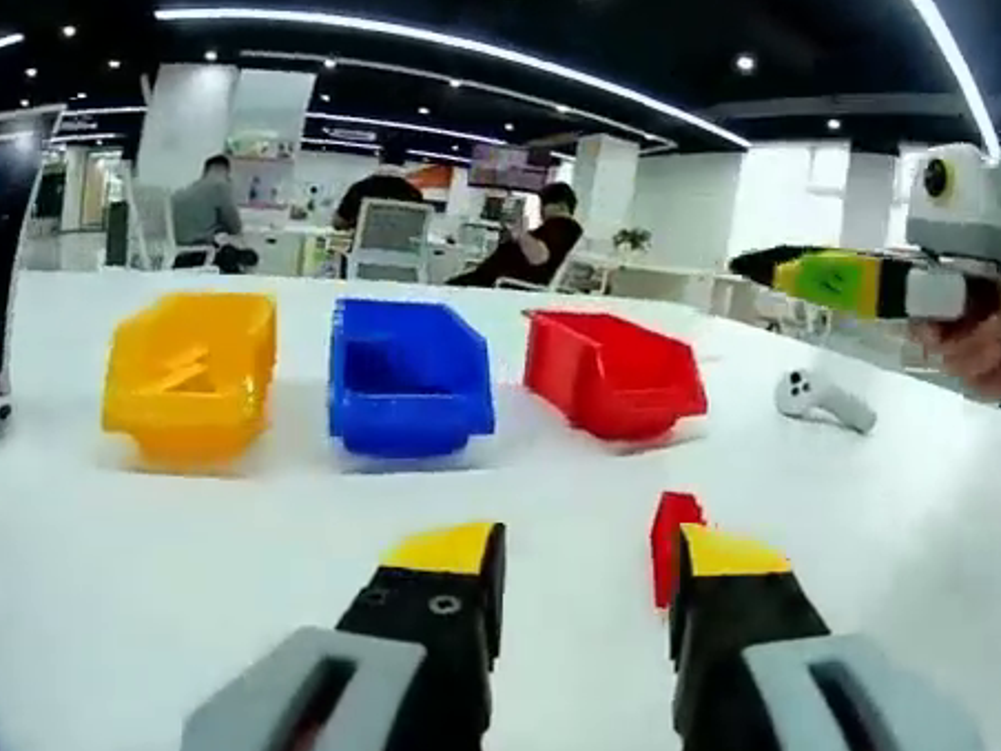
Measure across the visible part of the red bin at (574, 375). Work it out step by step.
True span ≈ 17.5 cm
Edge pixels: (525, 372), (700, 381)
Span in the image = √((700 - 525)² + (381 - 372)²) = 175 px
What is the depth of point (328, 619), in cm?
14.7
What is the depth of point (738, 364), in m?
0.72
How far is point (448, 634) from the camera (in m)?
0.06
